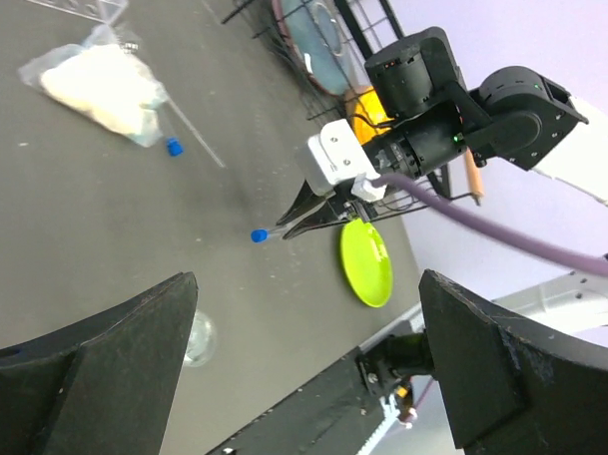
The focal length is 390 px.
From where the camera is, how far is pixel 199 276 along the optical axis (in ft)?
1.28

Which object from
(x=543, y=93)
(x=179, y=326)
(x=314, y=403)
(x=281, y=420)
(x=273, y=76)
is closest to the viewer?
(x=179, y=326)

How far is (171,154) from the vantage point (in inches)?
15.85

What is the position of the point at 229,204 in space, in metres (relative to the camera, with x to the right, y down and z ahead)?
(-0.087, -0.027, 0.452)

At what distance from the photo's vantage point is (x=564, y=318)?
43.0 centimetres

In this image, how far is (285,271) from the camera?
1.628 ft

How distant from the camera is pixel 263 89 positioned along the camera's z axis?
0.57 m

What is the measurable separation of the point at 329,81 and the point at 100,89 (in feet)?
1.35

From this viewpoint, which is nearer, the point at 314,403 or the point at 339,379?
the point at 314,403

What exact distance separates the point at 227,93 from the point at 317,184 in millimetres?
274

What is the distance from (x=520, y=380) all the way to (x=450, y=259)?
855 mm

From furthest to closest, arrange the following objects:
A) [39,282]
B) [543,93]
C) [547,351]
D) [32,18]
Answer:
[32,18] → [543,93] → [39,282] → [547,351]

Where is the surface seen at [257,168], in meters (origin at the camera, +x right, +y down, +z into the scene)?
(-0.061, -0.078, 0.511)

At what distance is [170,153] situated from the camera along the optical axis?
1.326 feet

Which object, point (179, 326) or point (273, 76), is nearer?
point (179, 326)

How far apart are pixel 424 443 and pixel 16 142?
27.42 inches

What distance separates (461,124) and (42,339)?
0.35 m

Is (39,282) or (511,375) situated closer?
(511,375)

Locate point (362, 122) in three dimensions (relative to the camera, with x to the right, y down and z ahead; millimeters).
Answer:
(107, -193, 714)

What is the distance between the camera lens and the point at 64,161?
1.040 feet

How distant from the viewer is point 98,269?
314 mm

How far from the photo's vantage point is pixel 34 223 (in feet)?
0.94
